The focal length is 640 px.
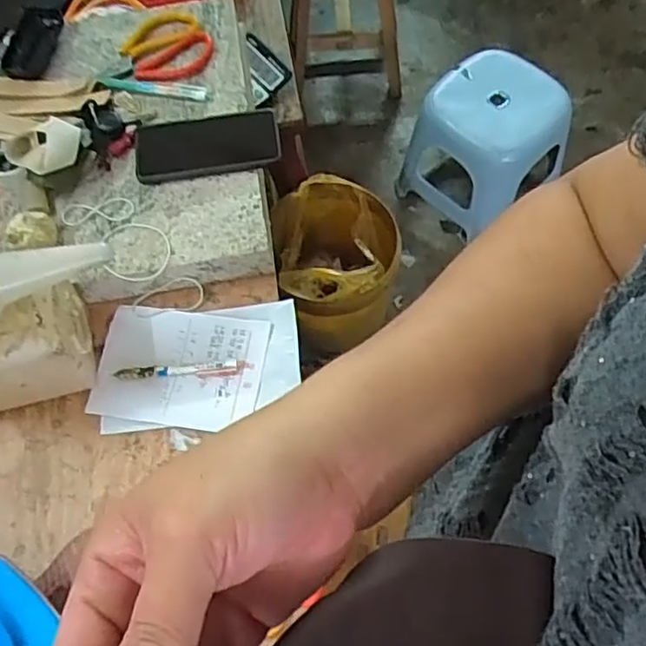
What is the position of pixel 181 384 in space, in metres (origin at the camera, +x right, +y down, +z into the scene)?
(-0.150, 0.065, 0.681)

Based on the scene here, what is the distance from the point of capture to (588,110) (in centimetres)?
169.2

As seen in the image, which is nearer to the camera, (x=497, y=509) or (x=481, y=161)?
(x=497, y=509)

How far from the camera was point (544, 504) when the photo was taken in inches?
10.28

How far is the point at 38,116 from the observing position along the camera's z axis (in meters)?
0.766

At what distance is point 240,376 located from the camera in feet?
2.246

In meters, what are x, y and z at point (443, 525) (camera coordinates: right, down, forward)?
(0.065, 0.110, 0.350)

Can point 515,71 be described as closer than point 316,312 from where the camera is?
No

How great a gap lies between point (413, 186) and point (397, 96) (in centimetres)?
34.8

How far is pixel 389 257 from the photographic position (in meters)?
1.364

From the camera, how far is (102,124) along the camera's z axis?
2.433 ft

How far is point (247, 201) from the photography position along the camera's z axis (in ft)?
2.346

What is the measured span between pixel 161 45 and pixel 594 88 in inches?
51.88

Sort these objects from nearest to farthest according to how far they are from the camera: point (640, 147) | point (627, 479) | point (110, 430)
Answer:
point (627, 479) → point (640, 147) → point (110, 430)

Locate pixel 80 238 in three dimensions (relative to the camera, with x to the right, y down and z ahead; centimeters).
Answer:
(-26.7, -9.3, 70.7)

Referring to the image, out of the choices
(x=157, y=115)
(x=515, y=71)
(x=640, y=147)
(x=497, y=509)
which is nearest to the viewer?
(x=640, y=147)

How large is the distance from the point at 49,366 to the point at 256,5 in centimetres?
91.4

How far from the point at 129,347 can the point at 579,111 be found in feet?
4.779

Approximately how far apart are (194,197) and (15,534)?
394mm

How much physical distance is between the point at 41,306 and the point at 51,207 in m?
0.166

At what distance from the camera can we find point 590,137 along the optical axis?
1673 millimetres

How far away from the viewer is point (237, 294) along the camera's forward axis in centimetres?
72.3

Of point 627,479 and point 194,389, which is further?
point 194,389
